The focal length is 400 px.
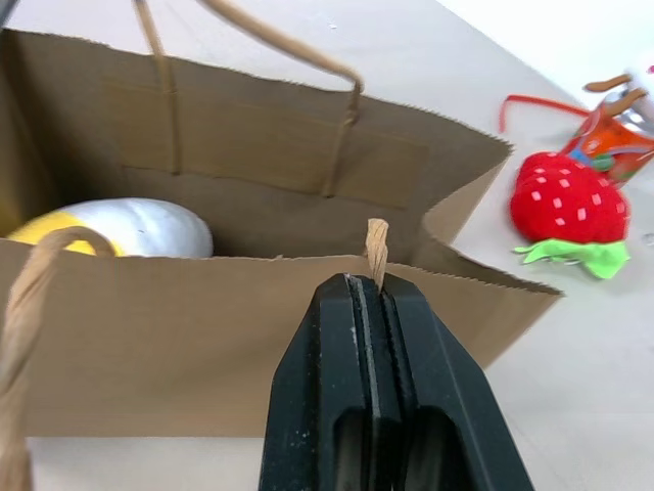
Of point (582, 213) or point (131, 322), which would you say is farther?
point (582, 213)

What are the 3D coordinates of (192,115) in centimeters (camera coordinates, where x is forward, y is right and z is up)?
(21.6, -7.0, 7.0)

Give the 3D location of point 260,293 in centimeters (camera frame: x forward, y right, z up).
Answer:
(11.4, -1.8, -1.4)

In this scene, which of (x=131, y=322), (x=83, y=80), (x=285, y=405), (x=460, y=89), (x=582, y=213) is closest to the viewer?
(x=285, y=405)

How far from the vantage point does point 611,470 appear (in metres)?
0.230

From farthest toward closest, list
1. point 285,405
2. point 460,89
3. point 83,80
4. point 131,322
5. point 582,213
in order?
point 460,89, point 582,213, point 83,80, point 131,322, point 285,405

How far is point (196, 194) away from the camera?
0.824 feet

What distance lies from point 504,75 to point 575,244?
11.60 inches

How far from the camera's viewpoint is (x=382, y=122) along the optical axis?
0.708 feet

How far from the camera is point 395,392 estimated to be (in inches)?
2.40

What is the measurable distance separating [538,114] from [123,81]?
45.2 centimetres

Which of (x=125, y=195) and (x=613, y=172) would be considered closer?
(x=125, y=195)

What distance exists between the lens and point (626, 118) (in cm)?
32.3

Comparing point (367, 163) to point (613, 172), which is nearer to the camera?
point (367, 163)

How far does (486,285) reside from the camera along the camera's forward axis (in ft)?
0.410

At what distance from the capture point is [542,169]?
334 millimetres

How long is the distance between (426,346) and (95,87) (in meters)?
0.212

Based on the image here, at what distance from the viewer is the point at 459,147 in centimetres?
22.1

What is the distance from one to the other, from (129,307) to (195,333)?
0.83 inches

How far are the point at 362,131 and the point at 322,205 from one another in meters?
0.054

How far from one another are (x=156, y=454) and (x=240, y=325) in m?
0.120

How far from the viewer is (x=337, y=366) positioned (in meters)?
0.061

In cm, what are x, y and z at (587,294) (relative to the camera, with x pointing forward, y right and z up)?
(30.7, 20.2, -3.8)
